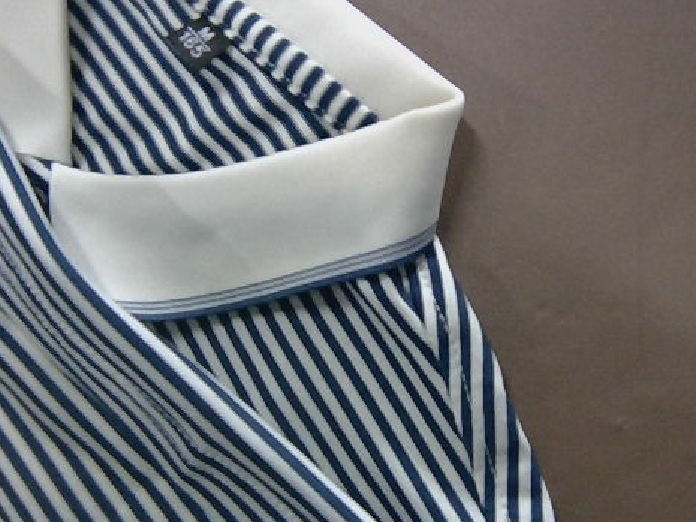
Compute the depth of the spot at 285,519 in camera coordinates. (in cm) 18.9 cm.
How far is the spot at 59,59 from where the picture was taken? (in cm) 22.2 cm.
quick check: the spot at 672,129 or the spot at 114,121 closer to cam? The spot at 672,129.
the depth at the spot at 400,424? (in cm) 19.1 cm.
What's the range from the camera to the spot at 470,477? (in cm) 18.6 cm.
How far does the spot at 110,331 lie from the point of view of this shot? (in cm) 19.0 cm.
